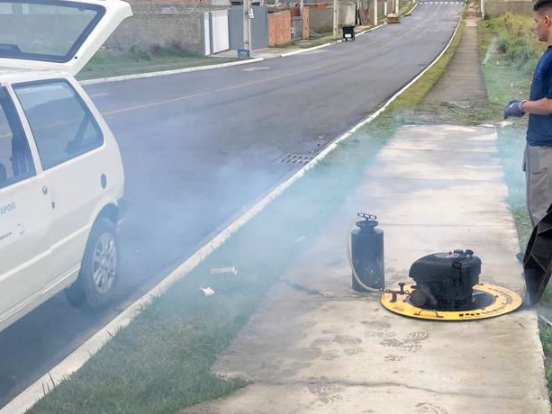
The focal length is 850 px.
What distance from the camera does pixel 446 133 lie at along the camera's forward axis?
44.4ft

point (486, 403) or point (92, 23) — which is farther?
point (92, 23)

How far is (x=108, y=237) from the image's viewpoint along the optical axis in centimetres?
620

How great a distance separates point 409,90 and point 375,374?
17.7 m

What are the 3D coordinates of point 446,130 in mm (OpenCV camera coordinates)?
(2826, -1278, 13927)

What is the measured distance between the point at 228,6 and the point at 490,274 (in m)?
55.3

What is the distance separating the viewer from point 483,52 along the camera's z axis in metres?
38.0

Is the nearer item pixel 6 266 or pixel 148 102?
pixel 6 266

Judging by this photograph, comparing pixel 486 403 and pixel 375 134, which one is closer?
pixel 486 403

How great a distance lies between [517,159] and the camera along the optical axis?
35.7ft

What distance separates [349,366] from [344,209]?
3.86 m

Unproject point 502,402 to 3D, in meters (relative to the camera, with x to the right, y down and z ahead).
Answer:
(1.17, 1.01, 4.35)

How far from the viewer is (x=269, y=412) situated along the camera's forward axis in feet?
14.3

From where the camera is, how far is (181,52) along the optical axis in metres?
39.8

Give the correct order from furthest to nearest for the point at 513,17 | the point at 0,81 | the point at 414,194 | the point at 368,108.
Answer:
the point at 513,17 > the point at 368,108 > the point at 414,194 > the point at 0,81

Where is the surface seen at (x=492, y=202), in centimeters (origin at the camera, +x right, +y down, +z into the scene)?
(223, -4, 866)

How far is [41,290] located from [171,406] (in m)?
1.31

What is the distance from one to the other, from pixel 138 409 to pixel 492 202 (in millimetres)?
5301

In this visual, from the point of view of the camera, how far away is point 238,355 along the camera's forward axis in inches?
203

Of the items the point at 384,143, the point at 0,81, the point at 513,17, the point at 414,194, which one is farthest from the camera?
the point at 513,17

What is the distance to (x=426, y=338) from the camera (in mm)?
5255

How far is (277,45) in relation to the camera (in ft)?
179

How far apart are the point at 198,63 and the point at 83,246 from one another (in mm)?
29330
